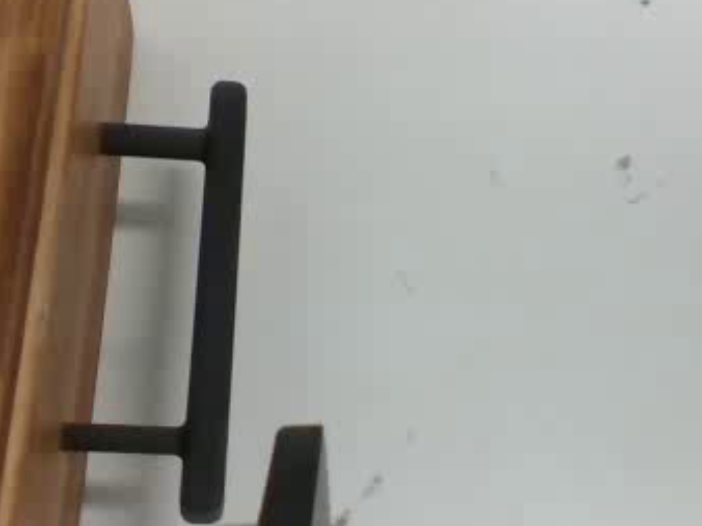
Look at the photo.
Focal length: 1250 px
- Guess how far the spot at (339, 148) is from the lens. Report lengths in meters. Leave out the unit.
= 0.556
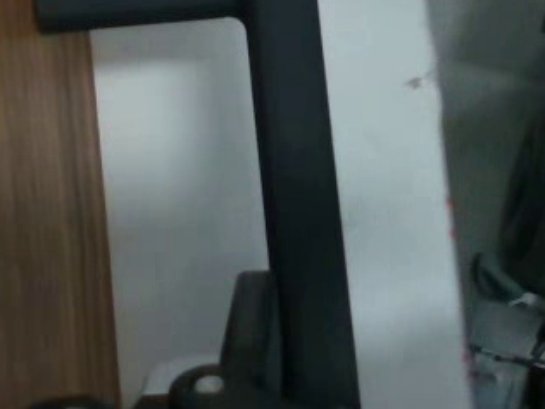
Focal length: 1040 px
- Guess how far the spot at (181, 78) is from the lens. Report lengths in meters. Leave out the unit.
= 0.259
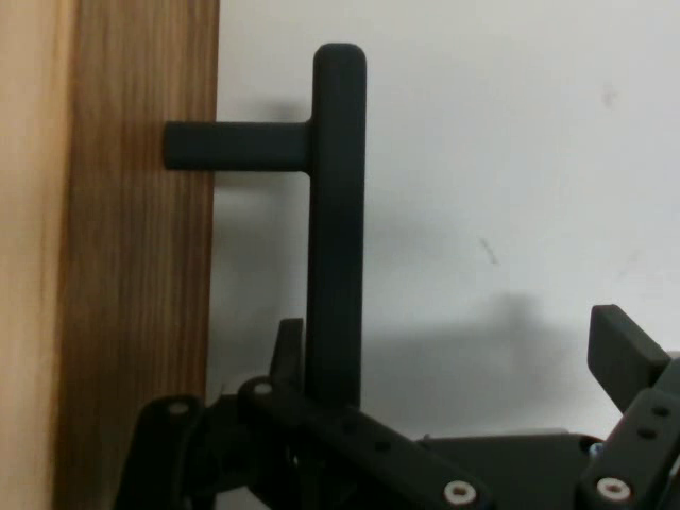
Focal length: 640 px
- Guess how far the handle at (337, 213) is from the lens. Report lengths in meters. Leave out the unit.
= 0.162
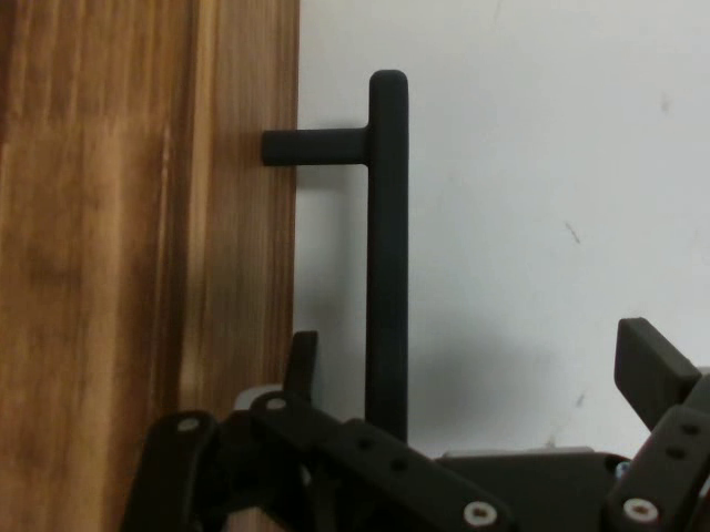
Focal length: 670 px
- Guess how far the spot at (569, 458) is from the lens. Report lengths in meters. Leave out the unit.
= 0.116
